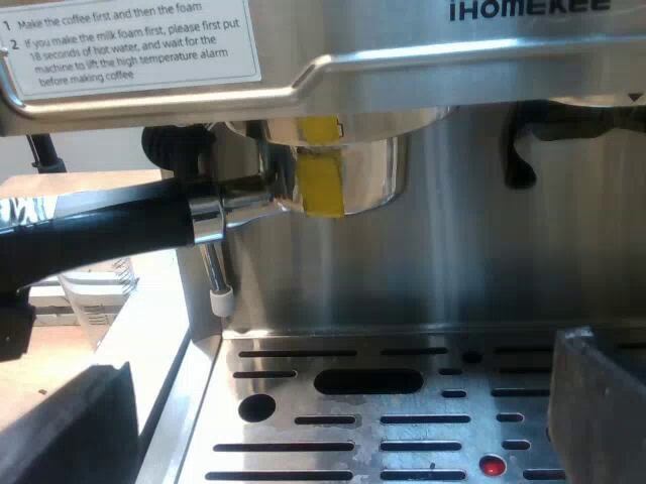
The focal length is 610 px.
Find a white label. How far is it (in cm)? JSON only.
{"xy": [126, 39], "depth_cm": 16.6}
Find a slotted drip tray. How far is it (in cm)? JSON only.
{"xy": [403, 404], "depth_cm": 30.2}
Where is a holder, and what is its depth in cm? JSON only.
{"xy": [378, 176], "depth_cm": 23.2}
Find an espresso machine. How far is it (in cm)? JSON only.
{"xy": [435, 252], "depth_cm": 32.6}
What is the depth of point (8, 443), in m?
0.08
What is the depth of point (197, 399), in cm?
32.1
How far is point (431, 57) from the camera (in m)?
0.16
